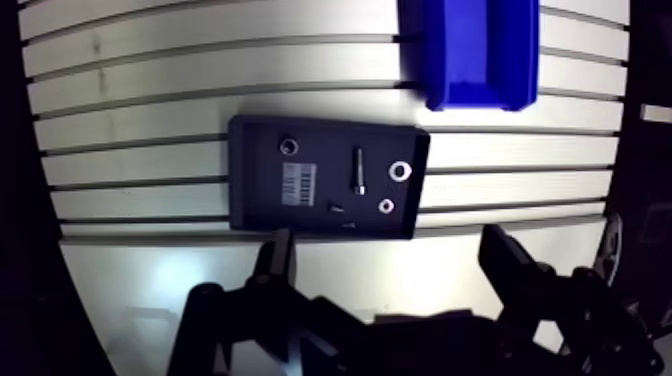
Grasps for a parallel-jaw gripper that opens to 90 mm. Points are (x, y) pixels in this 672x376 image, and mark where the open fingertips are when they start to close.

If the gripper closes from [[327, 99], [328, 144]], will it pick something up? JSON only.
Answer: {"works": true}

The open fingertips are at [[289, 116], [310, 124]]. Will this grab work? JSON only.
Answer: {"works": false, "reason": "too_narrow"}

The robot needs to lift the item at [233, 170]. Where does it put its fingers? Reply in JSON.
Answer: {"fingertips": [[320, 244], [322, 220]]}

